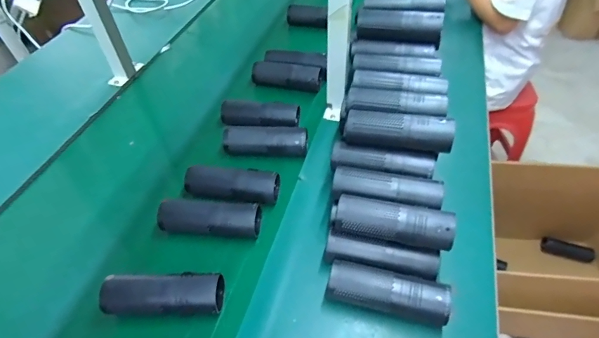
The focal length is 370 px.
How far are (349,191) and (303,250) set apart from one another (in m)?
0.129

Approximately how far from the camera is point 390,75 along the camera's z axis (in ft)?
2.137

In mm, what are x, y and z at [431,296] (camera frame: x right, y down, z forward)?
(174, 167, 480)

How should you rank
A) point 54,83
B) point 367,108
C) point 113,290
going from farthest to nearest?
point 54,83 > point 367,108 > point 113,290

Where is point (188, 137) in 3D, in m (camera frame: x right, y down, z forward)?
(-0.332, -0.094, 1.120)

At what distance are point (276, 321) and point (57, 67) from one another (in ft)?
2.739

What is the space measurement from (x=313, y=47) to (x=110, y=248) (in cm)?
80.8

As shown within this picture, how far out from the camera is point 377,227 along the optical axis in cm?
51.1

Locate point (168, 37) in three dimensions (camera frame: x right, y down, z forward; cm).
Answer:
(-37.3, -37.3, 106.4)

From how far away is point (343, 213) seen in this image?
52.2 centimetres

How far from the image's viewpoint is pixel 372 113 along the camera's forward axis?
1.953 ft

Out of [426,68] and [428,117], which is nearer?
[428,117]

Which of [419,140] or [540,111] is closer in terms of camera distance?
[419,140]

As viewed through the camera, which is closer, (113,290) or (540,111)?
(113,290)

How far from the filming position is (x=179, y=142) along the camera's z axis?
3.561ft

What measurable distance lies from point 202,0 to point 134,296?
97.1 centimetres

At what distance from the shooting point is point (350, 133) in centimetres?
58.6

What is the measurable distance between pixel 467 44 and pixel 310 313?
0.791 metres

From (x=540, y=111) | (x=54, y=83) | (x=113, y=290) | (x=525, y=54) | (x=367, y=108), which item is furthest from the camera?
(x=540, y=111)

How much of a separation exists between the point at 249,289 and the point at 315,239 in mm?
133

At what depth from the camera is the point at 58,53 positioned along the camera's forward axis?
93.0 centimetres

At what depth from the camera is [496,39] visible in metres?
1.045

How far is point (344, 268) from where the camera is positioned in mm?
518
